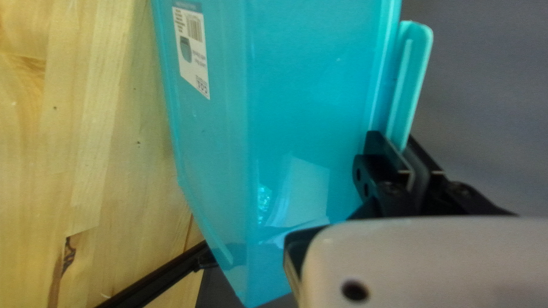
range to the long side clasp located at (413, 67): 133 millimeters
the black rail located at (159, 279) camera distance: 358 millimeters
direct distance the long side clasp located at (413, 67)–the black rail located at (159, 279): 350 millimeters
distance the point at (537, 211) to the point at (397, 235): 545 millimeters
